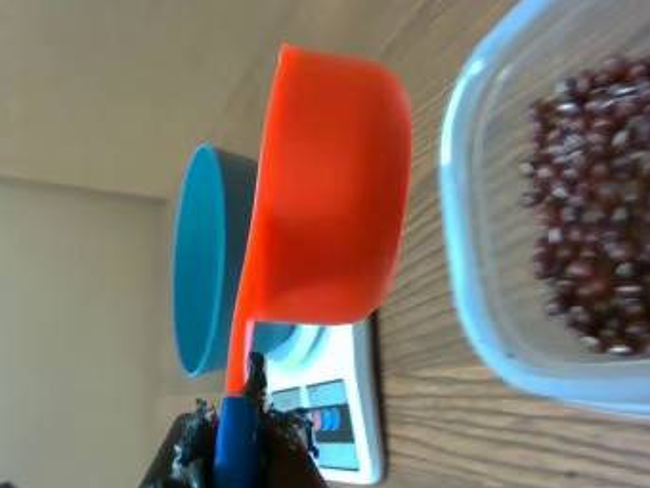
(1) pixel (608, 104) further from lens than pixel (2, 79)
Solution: no
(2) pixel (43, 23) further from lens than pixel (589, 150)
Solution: yes
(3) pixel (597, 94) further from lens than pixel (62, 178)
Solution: no
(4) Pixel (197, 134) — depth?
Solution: 934mm
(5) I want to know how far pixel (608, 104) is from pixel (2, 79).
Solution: 757mm
